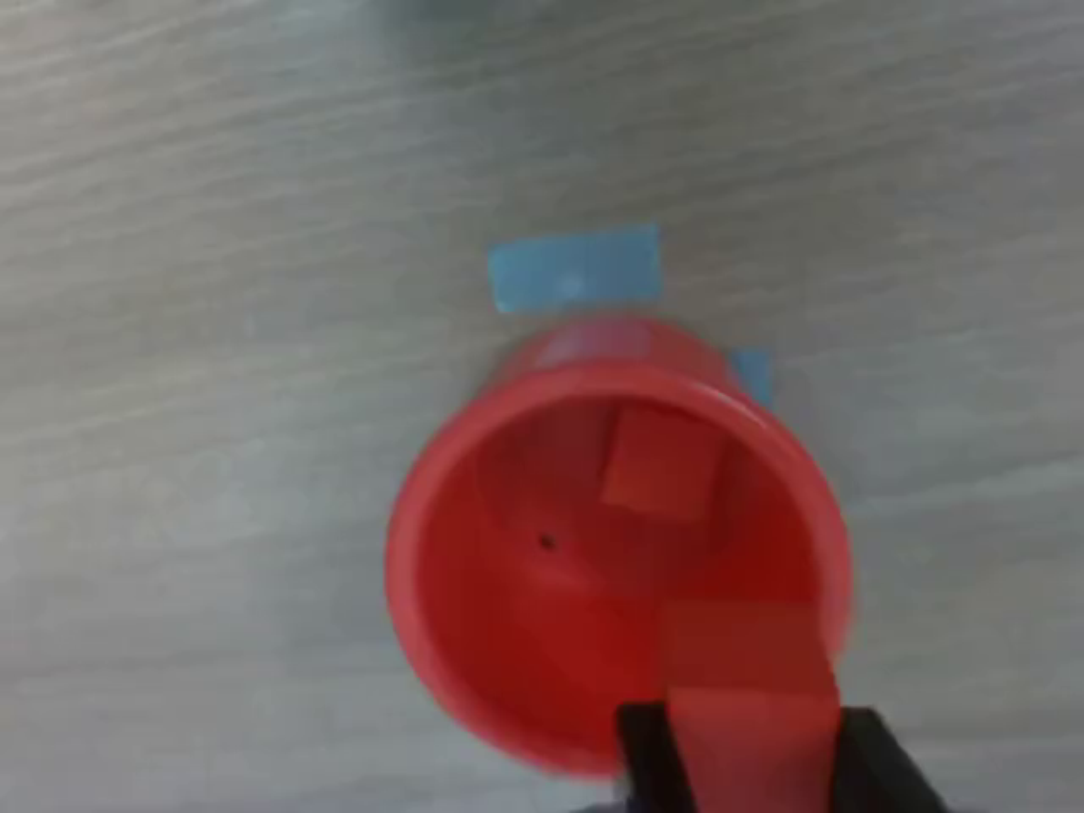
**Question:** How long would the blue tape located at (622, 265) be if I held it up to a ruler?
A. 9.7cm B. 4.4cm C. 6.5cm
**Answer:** B. 4.4cm

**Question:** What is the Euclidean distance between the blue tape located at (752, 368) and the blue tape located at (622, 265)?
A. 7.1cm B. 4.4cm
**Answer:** B. 4.4cm

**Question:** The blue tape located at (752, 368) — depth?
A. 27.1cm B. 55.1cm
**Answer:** A. 27.1cm

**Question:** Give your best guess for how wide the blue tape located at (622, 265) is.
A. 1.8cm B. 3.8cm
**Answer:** A. 1.8cm

